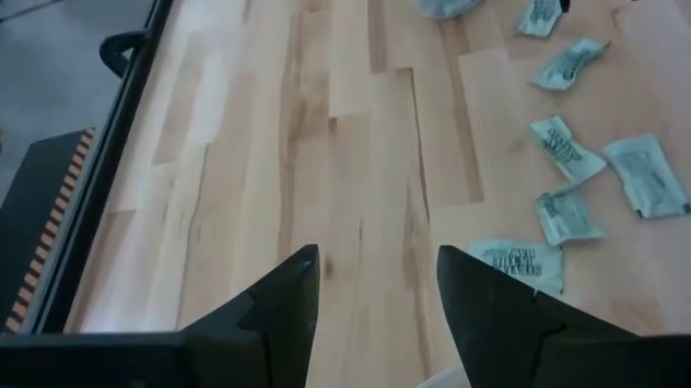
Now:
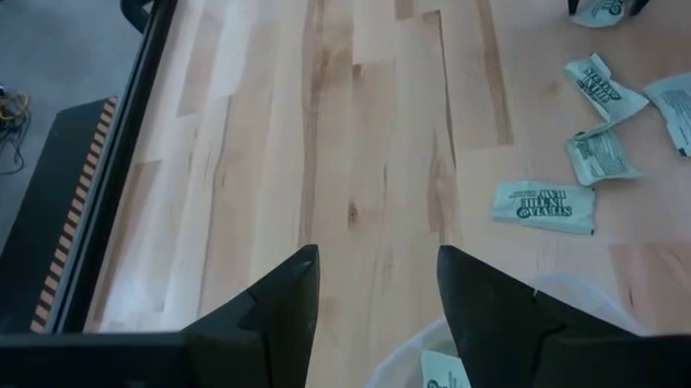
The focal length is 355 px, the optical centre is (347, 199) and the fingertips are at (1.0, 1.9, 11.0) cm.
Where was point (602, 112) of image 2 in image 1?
[565, 172]
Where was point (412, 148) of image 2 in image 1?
[387, 203]
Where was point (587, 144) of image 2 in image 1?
[553, 203]
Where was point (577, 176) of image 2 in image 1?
[545, 235]
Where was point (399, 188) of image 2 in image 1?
[374, 244]
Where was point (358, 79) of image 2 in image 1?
[333, 132]
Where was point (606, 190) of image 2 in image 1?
[572, 249]
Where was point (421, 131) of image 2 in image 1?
[395, 186]
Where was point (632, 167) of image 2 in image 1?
[595, 227]
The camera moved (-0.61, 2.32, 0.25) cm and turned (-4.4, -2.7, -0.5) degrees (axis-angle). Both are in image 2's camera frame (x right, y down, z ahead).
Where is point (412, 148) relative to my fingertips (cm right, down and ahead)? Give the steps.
In image 1: (387, 203)
Lens distortion: small
With the camera's turn undone = (387, 203) rotated by (4.4, 2.7, 0.5) degrees = (404, 176)
Disparity in y = 176 - 148 = 28 px
Pixels from centre = 176 - 199 = -23 px
Depth = (focal length · move down - pixels from centre · move ahead) / disparity = (355 · 2.32 - (-23) · 0.25) / 28 = (823.6 - (-5.75)) / 28 = 829.35 / 28 = 29.6 cm
Right of the camera = (x - centre x) · depth / focal length = (412 - 347) · 29.6 / 355 = 5.4 cm
Down from the camera = (y - centre y) · depth / focal length = (148 - 199) · 29.6 / 355 = -4.3 cm
Offset = (right, down, depth) - fingertips = (5.4, -4.3, 29.6) - (1.0, 1.9, 11.0) = (4.4, -6.2, 18.6) cm
Between the fingers? no
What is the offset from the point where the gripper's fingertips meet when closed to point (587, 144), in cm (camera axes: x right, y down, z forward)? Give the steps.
In image 1: (553, 203)
Lens distortion: small
With the camera's turn undone = (553, 203) rotated by (4.4, 2.7, 0.5) degrees = (577, 177)
Disparity in y = 177 - 144 = 33 px
Pixels from centre = 177 - 199 = -22 px
Depth = (focal length · move down - pixels from centre · move ahead) / disparity = (355 · 2.32 - (-22) · 0.25) / 33 = (823.6 - (-5.5)) / 33 = 829.1 / 33 = 25.1 cm
Right of the camera ≈ 17.2 cm
Down from the camera ≈ -3.9 cm
Offset = (right, down, depth) - fingertips = (17.2, -3.9, 25.1) - (1.0, 1.9, 11.0) = (16.2, -5.8, 14.1) cm
Between the fingers? no
